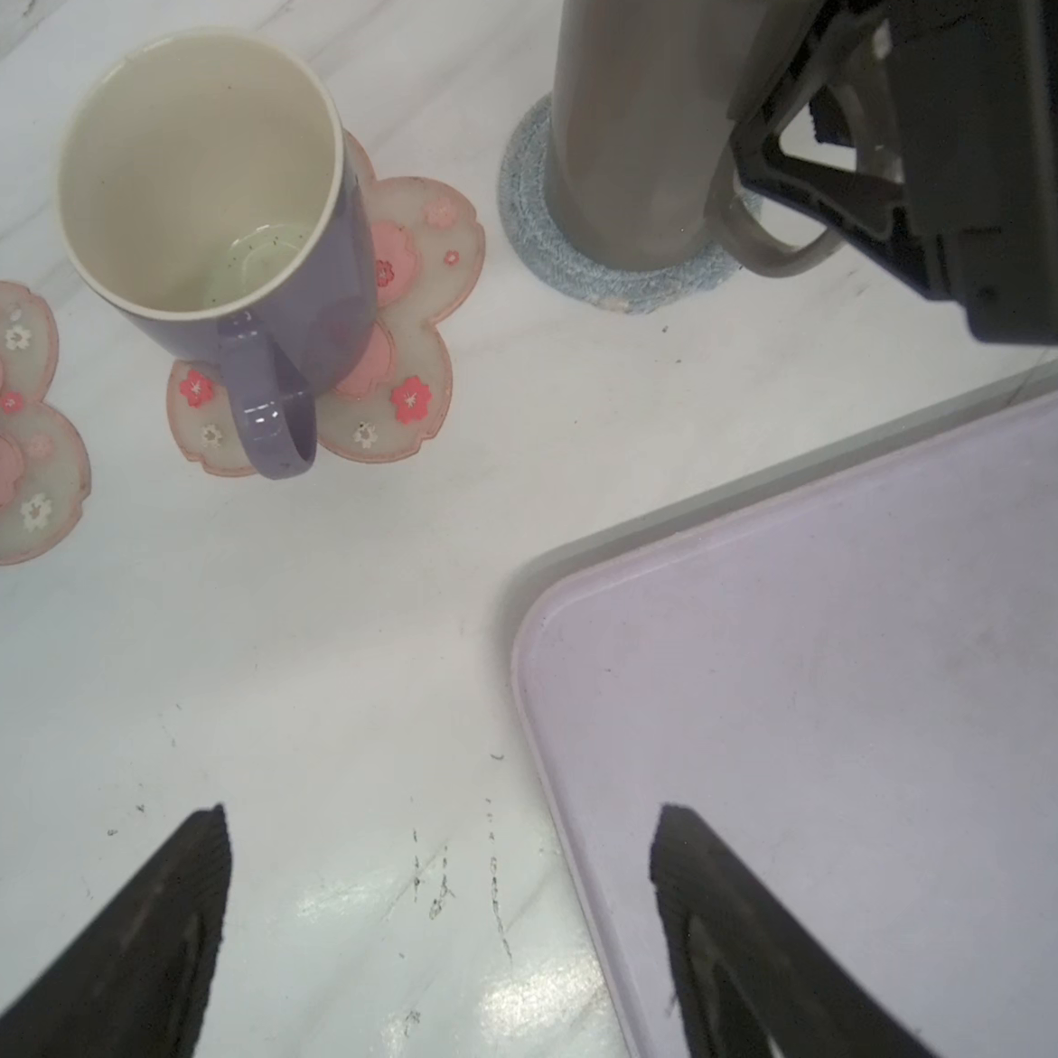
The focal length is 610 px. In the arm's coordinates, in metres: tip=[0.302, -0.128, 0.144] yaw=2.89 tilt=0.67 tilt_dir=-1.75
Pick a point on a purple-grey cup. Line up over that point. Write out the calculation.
Purple-grey cup: pixel (213, 220)
Spot straight below the gripper: (466, 723)
Gap right in the image ≈ -0.095 m
Gap up in the image ≈ 0.181 m
Image right, in the arm's axes = (cos(yaw), sin(yaw)) = (cos(2.89), sin(2.89)) = (-0.969, 0.249)
Image up, in the arm's axes = (-sin(yaw), cos(yaw)) = (-0.249, -0.969)
Move = gap right × image right + gap up × image up = -0.095 × (-0.969, 0.249) + 0.181 × (-0.249, -0.969) = (0.047, -0.199) m
Target = tip + move = (0.302, -0.128) + (0.047, -0.199) = (0.349, -0.327) m
Length of the move = √(0.047² + (-0.199)²) = 0.204 m
Lined up before moving (within 0.02 m)? 0.204 ≥ 0.02, so no
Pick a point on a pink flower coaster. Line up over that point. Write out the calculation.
Pink flower coaster: pixel (382, 412)
Spot straight below the gripper: (466, 723)
Gap right in the image ≈ -0.033 m
Gap up in the image ≈ 0.115 m
Image right, in the arm's axes = (cos(yaw), sin(yaw)) = (cos(2.89), sin(2.89)) = (-0.969, 0.249)
Image up, in the arm's axes = (-sin(yaw), cos(yaw)) = (-0.249, -0.969)
Move = gap right × image right + gap up × image up = -0.033 × (-0.969, 0.249) + 0.115 × (-0.249, -0.969) = (0.003, -0.120) m
Target = tip + move = (0.302, -0.128) + (0.003, -0.120) = (0.305, -0.248) m
Length of the move = √(0.003² + (-0.120)²) = 0.120 m
Lined up before moving (within 0.02 m)? 0.120 ≥ 0.02, so no
